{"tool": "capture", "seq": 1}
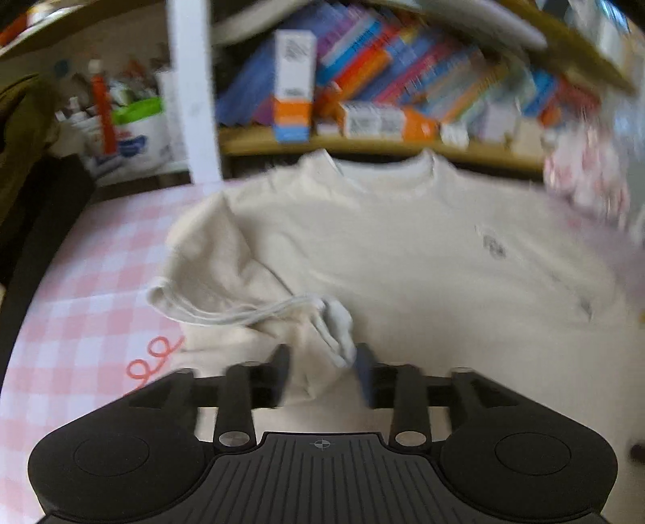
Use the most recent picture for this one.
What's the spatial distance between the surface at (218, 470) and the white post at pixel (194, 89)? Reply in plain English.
Estimated: 0.344 m.
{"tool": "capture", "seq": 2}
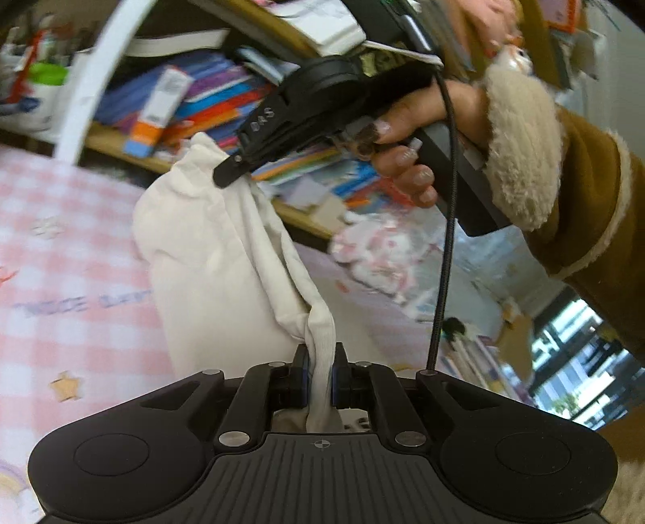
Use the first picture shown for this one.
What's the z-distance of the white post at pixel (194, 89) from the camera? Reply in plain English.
It's 0.259 m away.
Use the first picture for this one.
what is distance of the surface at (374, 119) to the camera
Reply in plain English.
The camera is 0.370 m from the surface at (374, 119).
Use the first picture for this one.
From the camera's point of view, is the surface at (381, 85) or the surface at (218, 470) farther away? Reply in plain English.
The surface at (381, 85) is farther.
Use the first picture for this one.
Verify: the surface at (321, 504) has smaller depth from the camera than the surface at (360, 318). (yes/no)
yes
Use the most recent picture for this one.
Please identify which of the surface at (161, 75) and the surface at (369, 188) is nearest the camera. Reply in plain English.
The surface at (161, 75), by the look of it.
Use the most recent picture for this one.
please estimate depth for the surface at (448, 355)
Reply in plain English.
It's about 0.697 m away.
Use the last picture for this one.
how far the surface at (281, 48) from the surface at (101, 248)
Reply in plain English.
That's roughly 0.448 m.
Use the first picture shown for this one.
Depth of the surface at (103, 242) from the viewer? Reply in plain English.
0.295 m.
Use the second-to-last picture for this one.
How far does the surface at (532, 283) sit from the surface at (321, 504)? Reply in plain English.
It comes to 0.328 m.
